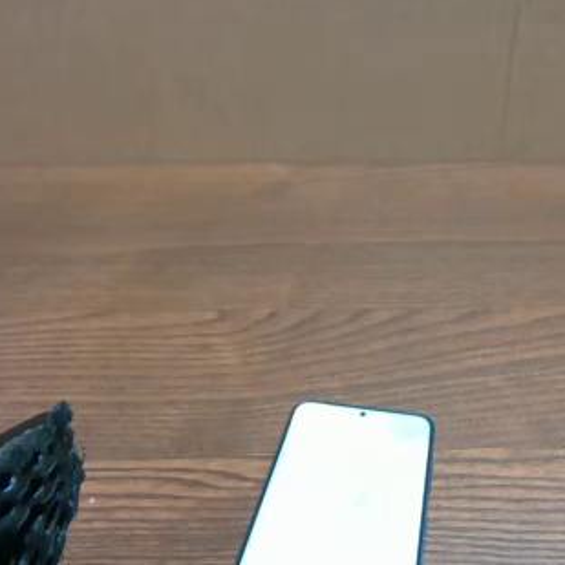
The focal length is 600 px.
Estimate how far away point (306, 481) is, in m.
0.278
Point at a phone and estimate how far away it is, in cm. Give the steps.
Pixel: (341, 512)
Endpoints: (267, 481), (427, 498)
Span in the image = √((427 − 267)² + (498 − 481)²) = 161 px
True span ≈ 7.5 cm
Depth = focal length × true span ÷ span in the image = 600 × 7.5 ÷ 161 = 28.0 cm
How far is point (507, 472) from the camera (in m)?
0.293
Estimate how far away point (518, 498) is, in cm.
28.0
